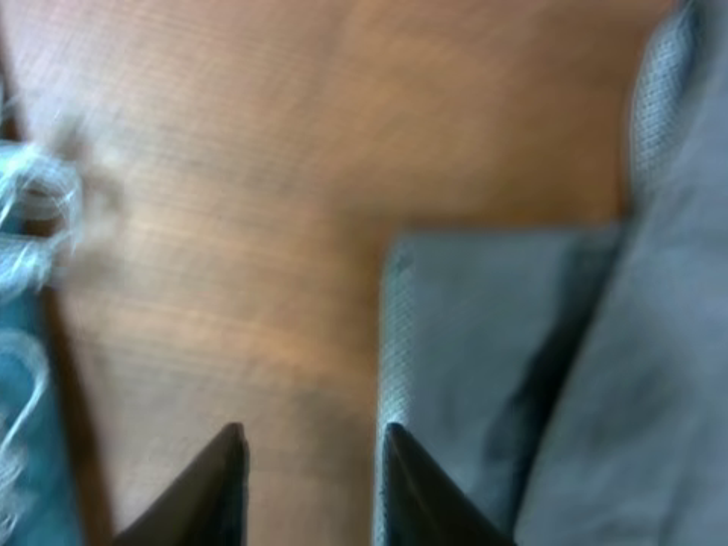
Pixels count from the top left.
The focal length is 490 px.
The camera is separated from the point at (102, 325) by 4.8 inches.
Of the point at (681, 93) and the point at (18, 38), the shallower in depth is the point at (18, 38).
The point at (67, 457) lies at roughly 4.5 inches from the camera.
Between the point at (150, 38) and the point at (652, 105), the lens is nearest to the point at (150, 38).
